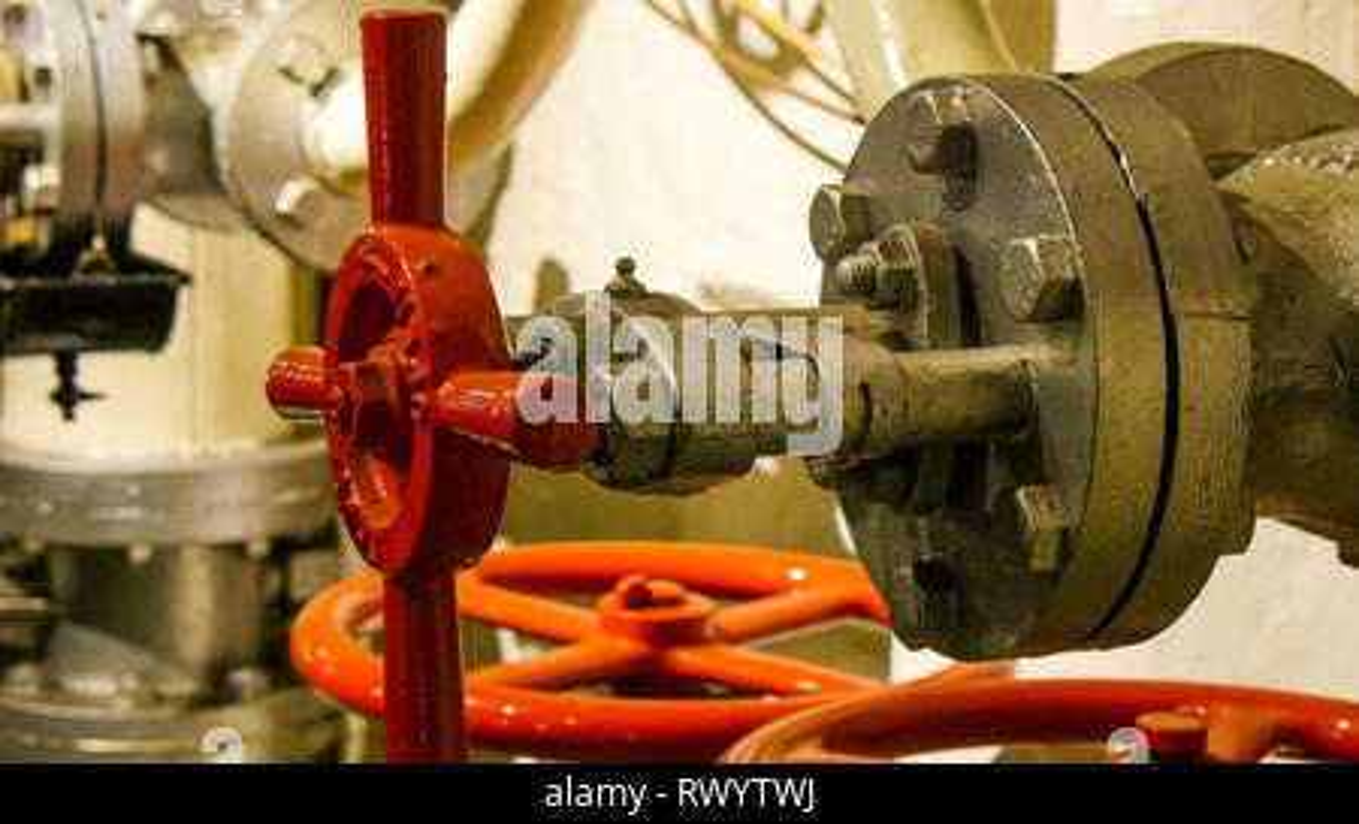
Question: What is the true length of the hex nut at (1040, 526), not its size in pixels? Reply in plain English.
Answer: I make the hex nut at (1040, 526) about 0.032 m.

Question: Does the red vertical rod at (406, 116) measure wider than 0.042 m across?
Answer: No.

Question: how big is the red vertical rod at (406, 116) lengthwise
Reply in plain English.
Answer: around 0.084 m

